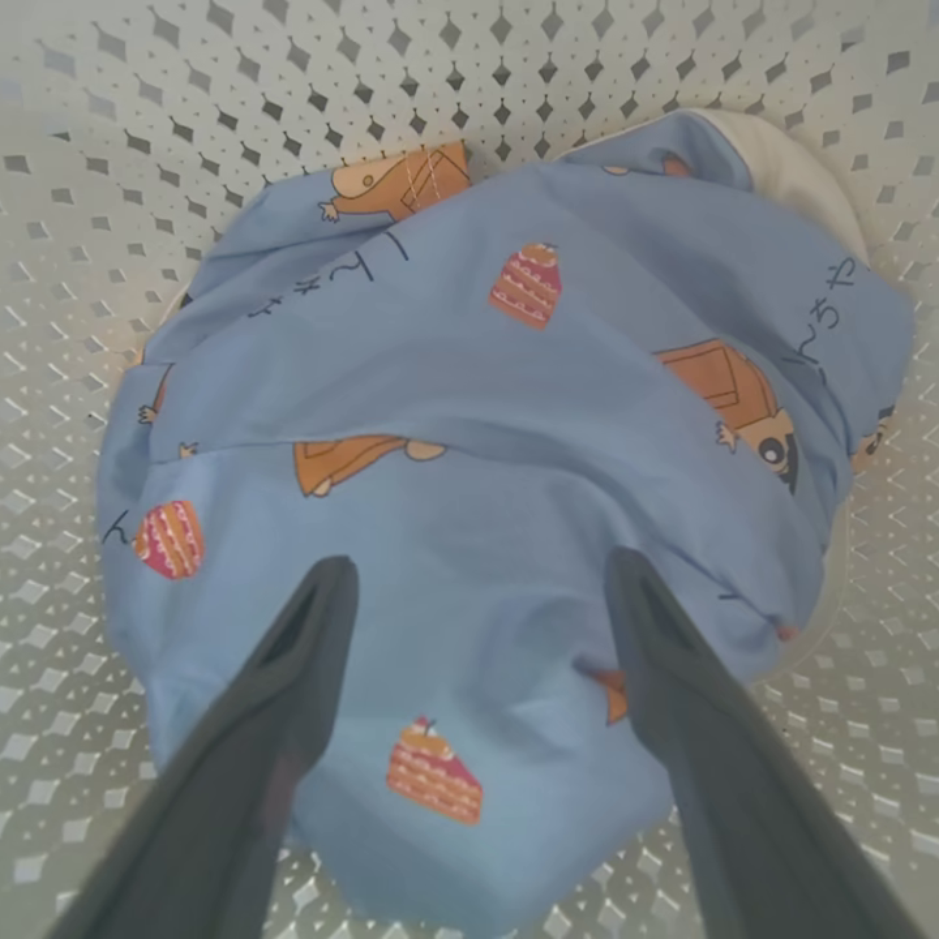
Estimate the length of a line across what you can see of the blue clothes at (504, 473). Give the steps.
True size ≈ 20.0 cm
Edges: (202, 261), (775, 664)
Apparent size = √((775 - 202)² + (664 - 261)²) = 701 px
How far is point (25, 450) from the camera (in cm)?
16.7
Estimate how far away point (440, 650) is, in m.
0.121
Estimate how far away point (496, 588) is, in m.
0.124
